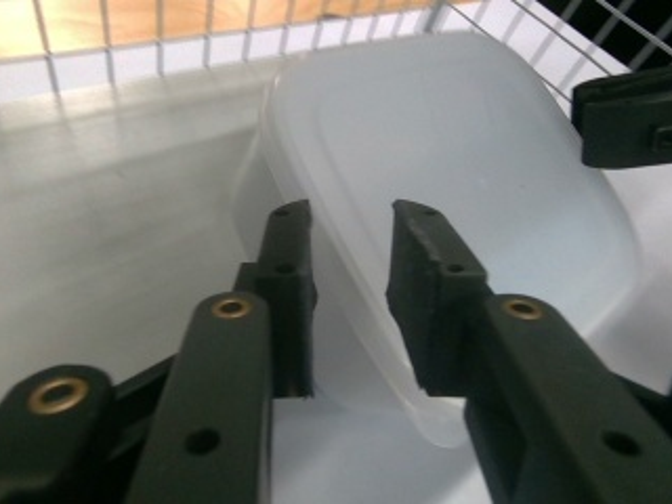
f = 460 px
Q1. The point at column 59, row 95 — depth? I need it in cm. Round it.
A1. about 21cm

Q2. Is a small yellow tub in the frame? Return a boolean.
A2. false

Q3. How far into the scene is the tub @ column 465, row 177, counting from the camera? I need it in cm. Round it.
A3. about 15cm

